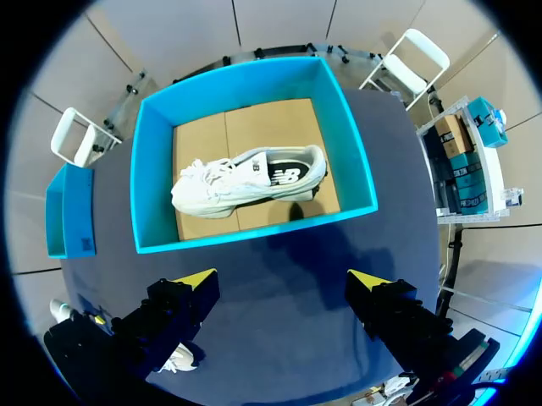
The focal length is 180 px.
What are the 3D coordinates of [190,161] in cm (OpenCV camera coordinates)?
(-20.8, -10.6, 35.6)

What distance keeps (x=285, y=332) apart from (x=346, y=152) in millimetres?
399

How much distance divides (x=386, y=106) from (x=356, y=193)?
13.54 inches

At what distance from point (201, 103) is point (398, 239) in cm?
55.2

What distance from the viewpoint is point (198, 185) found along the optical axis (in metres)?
0.275

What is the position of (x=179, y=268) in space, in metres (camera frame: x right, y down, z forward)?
(-0.235, 0.139, 0.341)

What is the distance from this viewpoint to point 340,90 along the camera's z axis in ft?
0.789

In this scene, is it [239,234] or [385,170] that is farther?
[385,170]

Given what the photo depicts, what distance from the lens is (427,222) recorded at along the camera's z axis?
14.54 inches

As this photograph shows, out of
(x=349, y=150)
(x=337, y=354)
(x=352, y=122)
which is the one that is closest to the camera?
(x=352, y=122)

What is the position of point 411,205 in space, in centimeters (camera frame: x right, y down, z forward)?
(32.7, -0.7, 37.1)

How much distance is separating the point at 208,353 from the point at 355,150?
569 mm

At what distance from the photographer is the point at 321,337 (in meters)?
0.338

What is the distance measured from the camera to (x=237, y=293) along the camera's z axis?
1.123 feet

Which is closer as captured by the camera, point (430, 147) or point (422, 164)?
point (422, 164)

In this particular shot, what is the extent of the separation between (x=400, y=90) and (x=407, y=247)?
1.797 m

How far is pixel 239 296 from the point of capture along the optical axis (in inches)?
13.46

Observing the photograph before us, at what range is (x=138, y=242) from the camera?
0.685 ft

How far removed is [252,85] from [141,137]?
0.801 ft

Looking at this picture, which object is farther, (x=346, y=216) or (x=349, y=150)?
(x=349, y=150)

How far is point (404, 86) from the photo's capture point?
123.6 cm

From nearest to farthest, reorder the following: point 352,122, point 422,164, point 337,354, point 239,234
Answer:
1. point 239,234
2. point 352,122
3. point 337,354
4. point 422,164

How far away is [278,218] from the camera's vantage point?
35.7 cm
